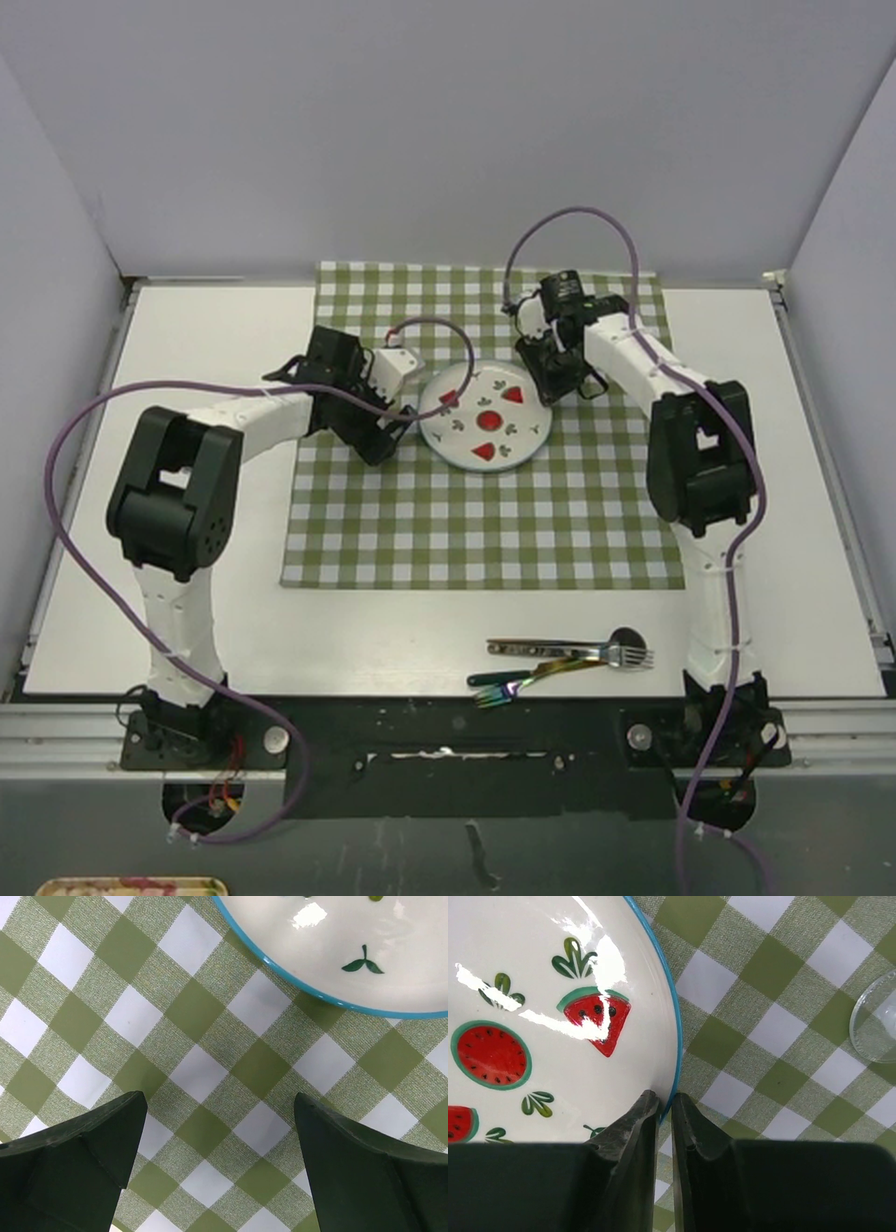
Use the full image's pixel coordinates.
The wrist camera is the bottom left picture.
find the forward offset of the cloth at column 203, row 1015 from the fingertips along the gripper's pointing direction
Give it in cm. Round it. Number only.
3
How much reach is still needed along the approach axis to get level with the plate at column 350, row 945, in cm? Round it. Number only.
4
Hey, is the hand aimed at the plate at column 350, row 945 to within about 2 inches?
no
